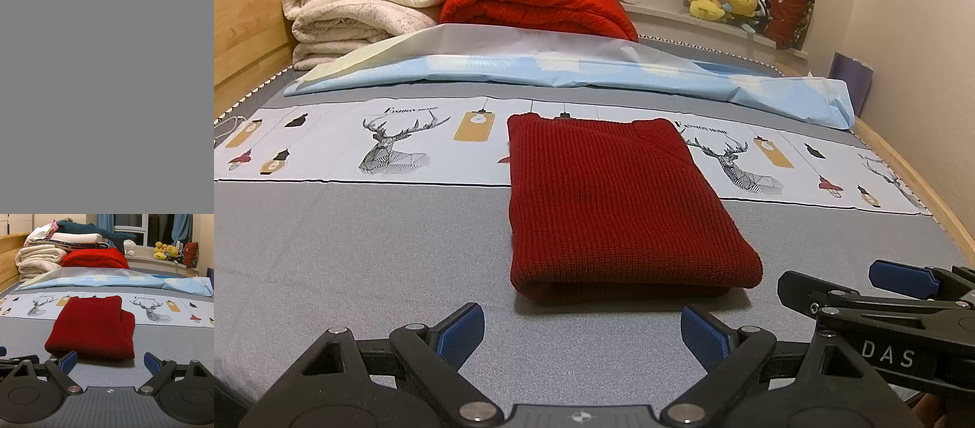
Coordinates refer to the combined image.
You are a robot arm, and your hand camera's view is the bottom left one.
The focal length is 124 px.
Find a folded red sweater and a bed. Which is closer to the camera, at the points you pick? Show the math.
Folded red sweater: pixel (94, 329), depth ≈ 33.2 cm
Bed: pixel (186, 345), depth ≈ 38.3 cm
Compare the depths: 33.2 < 38.3
Answer: folded red sweater
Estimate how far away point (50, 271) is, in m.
0.870
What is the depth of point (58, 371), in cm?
7.3
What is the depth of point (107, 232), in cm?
90.8
